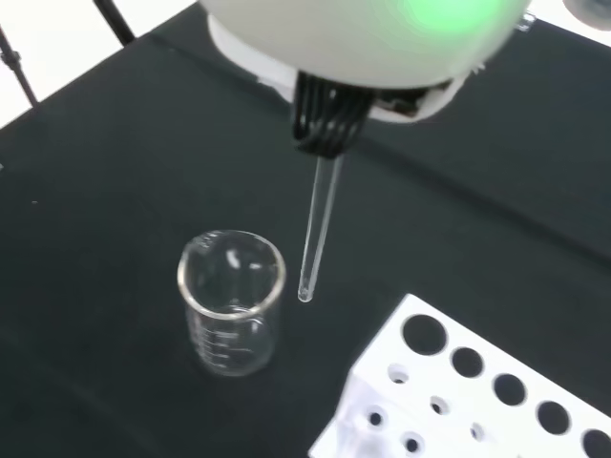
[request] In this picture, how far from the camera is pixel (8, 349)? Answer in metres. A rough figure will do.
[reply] about 0.44m
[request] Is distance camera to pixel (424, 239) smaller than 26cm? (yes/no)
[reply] no
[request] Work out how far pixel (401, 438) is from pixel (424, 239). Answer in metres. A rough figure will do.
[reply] about 0.19m
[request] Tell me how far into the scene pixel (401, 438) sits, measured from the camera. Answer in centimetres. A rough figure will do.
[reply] about 42cm
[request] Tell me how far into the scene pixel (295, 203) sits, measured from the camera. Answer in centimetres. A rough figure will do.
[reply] about 55cm
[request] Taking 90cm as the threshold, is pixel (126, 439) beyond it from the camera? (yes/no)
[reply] no
